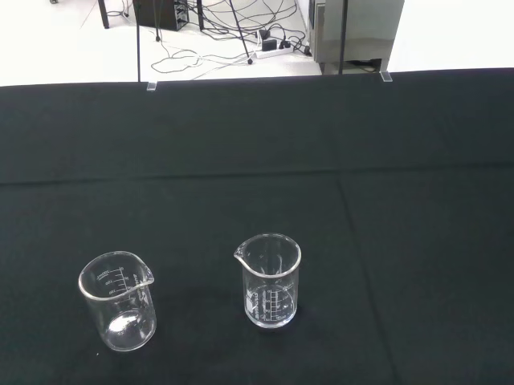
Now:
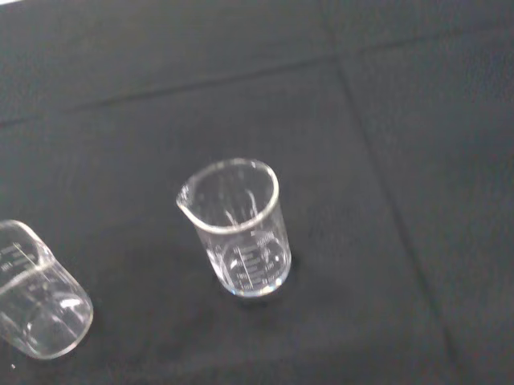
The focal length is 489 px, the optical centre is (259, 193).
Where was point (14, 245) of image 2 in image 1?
[119, 269]
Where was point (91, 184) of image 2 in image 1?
[154, 236]
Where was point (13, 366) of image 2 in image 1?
[97, 353]
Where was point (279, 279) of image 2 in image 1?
[288, 318]
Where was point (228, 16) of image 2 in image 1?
[261, 128]
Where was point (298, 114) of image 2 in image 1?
[308, 208]
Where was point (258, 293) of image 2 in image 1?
[272, 326]
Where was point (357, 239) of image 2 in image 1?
[343, 300]
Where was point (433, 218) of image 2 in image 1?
[394, 293]
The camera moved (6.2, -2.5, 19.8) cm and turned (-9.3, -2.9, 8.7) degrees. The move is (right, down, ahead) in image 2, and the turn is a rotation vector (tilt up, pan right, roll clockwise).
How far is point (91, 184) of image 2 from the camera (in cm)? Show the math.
Same point in image 1: (154, 236)
Lens distortion: small
Corrected for the turn = (154, 236) rotated by (9.3, 2.9, -8.7) degrees = (182, 170)
Parallax in x = 182 - 91 = 91 px
Pixels from centre = 182 - 259 = -77 px
Depth = (focal length · move right - pixels from centre · move ahead) / parallax = (489 · 6.2 - (-77) · 19.8) / 91 = (3031.8 - (-1524.6)) / 91 = 4556.4 / 91 = 50.1 cm
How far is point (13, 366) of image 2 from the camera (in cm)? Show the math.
Same point in image 1: (97, 353)
Lens distortion: small
Corrected for the turn = (97, 353) rotated by (9.3, 2.9, -8.7) degrees = (149, 287)
Parallax in x = 149 - 13 = 136 px
Pixels from centre = 149 - 259 = -110 px
Depth = (focal length · move right - pixels from centre · move ahead) / parallax = (489 · 6.2 - (-110) · 19.8) / 136 = (3031.8 - (-2178)) / 136 = 5209.8 / 136 = 38.3 cm
